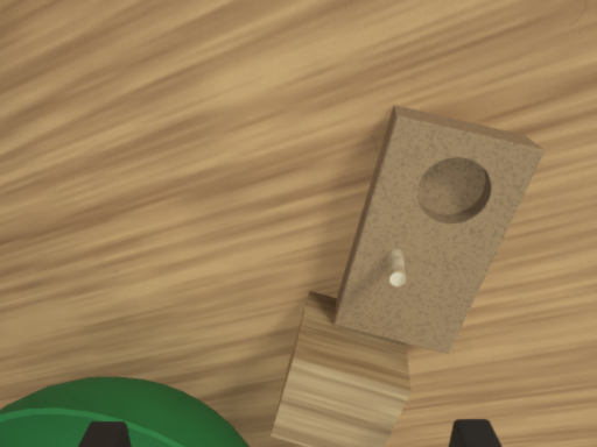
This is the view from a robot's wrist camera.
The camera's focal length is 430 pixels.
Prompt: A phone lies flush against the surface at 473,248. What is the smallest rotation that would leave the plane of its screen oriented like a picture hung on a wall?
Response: 90 deg

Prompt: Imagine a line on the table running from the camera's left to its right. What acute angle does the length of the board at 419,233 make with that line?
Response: 79 deg

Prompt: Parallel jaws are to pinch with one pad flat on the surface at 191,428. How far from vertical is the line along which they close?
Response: 76 deg

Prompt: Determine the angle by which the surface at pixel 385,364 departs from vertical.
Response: 0 deg

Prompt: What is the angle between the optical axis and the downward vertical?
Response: 26 deg

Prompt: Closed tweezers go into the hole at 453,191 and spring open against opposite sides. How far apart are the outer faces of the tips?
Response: 0.8 inches

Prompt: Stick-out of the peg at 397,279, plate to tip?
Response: 0.6 inches

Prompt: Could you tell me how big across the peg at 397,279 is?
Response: 0.2 inches

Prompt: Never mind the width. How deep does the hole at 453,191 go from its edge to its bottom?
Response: 0.3 inches

